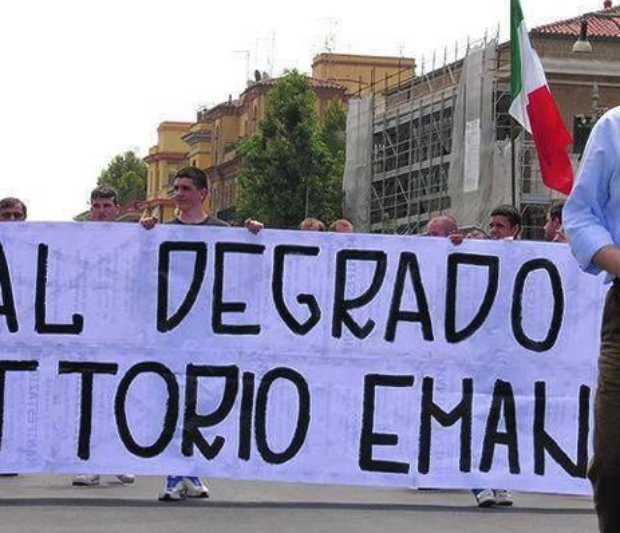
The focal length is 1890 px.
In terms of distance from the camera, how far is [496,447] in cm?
1140

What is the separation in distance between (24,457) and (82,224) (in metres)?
1.38

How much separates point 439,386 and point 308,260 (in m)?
1.09

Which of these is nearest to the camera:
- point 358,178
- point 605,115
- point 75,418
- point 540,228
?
point 605,115

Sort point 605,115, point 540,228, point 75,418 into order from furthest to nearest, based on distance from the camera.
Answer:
point 540,228
point 75,418
point 605,115

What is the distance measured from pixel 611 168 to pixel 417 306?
6.12m

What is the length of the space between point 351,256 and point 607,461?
6244mm

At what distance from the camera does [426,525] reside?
32.5 feet

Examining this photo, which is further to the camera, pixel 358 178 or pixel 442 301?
pixel 358 178

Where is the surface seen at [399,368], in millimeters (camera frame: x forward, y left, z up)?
(11411, -539, -615)

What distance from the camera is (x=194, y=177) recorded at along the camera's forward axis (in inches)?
467

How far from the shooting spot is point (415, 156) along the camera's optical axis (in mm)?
72509

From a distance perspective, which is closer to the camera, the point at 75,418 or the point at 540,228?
the point at 75,418

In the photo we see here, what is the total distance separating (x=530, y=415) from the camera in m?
11.5

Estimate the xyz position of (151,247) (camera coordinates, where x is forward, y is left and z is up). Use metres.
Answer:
(11.35, 0.95, 0.12)

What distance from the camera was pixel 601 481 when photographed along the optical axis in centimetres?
533

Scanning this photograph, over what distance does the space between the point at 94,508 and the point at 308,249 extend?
217 cm

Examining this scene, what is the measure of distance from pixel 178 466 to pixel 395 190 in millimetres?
63720

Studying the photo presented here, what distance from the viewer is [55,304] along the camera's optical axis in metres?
11.2

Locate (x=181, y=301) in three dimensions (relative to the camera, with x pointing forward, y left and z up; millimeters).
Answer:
(11269, 764, -210)

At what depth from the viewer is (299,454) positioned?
36.7 ft

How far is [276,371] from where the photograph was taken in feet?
37.0
